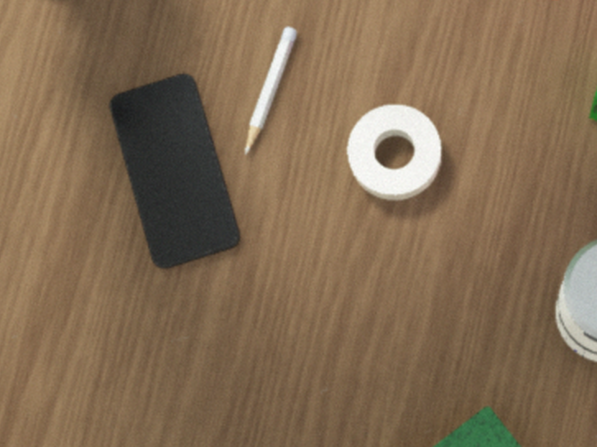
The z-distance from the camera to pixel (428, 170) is 1173 mm.
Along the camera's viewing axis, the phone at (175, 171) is 1206 mm out.
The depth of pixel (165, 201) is 1202 mm.
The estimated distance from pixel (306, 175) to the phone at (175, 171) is 101 mm.
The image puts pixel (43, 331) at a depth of 1200 mm.
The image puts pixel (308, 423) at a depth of 1162 mm.
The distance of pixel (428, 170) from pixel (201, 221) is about 177 mm.
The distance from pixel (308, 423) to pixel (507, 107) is 284 mm.
